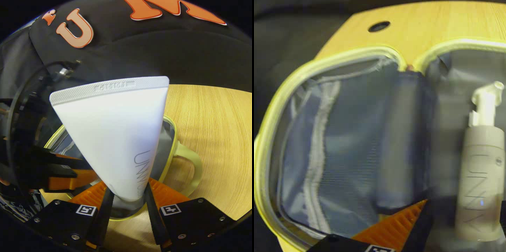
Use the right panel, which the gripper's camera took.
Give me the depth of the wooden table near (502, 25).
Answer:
0.28 m
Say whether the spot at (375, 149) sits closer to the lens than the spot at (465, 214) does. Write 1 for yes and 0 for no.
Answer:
0
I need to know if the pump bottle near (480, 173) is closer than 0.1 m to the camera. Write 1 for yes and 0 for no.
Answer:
0
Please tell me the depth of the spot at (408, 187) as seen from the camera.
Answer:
0.14 m
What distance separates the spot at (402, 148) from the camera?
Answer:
0.16 m
